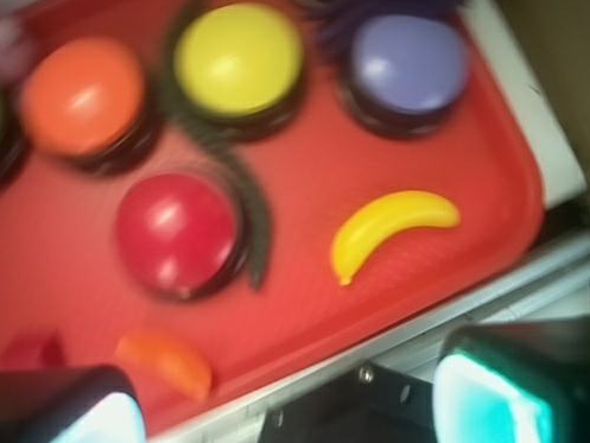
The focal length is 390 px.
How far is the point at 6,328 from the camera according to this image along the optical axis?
0.24m

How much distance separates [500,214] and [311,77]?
16.4cm

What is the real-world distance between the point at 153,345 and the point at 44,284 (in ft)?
0.29

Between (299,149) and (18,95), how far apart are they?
7.69 inches

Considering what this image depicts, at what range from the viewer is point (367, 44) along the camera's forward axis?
25.0 cm

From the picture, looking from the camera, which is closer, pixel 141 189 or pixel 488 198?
pixel 141 189

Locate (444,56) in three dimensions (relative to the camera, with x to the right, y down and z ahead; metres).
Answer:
(0.096, -0.106, 0.252)

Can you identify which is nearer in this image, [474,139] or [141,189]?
[141,189]

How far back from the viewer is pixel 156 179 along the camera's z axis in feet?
0.75

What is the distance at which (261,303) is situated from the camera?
25.4 cm

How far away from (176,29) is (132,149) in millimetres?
89

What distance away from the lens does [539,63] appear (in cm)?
29.1

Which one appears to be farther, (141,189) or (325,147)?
(325,147)

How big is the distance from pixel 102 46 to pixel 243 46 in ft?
0.29

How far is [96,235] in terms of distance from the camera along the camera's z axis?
0.842ft

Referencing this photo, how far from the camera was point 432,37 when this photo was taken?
0.829 ft

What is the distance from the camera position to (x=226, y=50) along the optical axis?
0.781 feet

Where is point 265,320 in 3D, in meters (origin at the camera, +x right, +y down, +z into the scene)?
(-0.019, 0.064, 0.253)

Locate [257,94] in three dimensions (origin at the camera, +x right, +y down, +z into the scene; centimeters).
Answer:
(-2.3, -7.6, 23.7)

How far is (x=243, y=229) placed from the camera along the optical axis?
0.24 m

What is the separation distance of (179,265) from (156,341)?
52 millimetres
